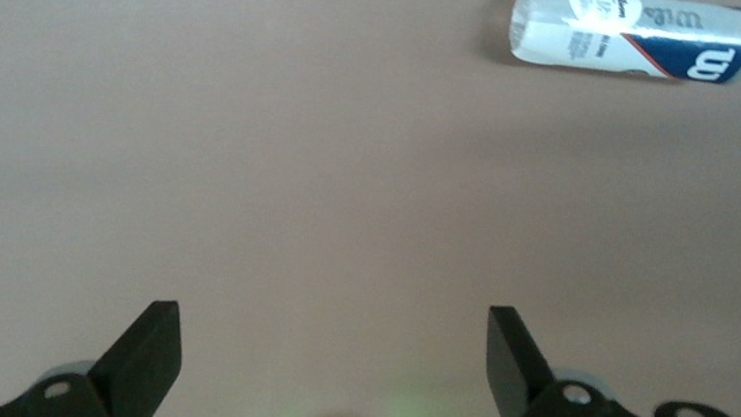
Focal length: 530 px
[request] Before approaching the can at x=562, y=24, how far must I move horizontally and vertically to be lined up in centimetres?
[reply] 18.7 cm right and 13.7 cm up, roughly.
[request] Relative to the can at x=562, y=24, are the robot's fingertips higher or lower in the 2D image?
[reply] In the 2D image, the robot's fingertips appear lower than the can at x=562, y=24.
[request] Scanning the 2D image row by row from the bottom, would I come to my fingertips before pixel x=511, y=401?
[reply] No.
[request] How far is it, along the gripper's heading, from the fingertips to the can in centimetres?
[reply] 32.3 cm.
